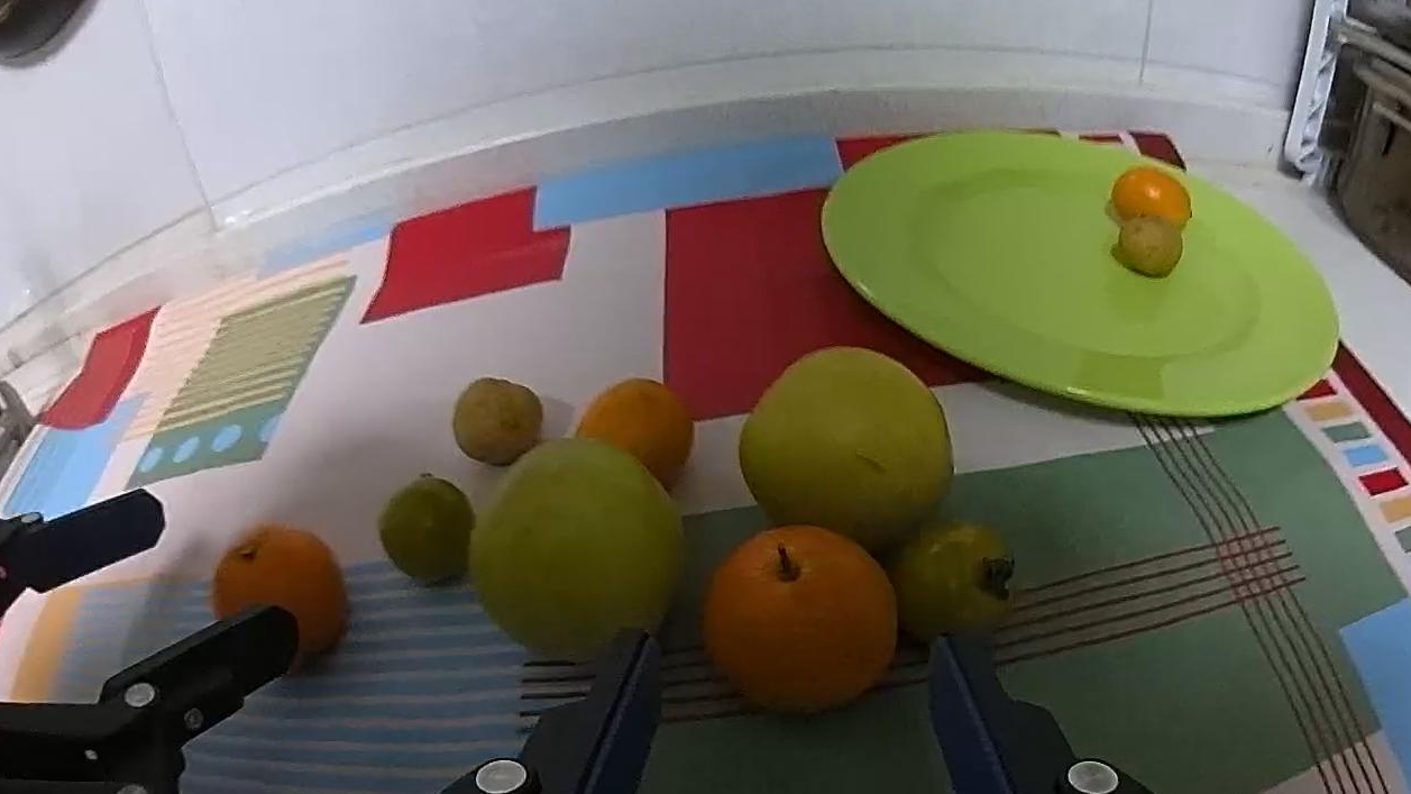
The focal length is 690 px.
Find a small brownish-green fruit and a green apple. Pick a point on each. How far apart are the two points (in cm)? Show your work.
Small brownish-green fruit: pixel (425, 525), depth ≈ 16.3 cm
Green apple: pixel (843, 448), depth ≈ 15.0 cm
Difference in the image plane ≈ 10.9 cm
Depth difference = 16.3 − 15.0 = 1.3 cm
Straight-line distance = √(difference in the image plane² + depth difference²) = √(10.9² + 1.3²) = 11.0 cm
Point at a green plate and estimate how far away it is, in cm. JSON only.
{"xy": [981, 240], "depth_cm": 27.5}
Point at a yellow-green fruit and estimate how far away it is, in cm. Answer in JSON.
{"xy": [582, 539], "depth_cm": 13.2}
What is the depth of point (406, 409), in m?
0.229
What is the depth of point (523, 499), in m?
0.135
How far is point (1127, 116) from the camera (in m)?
0.343
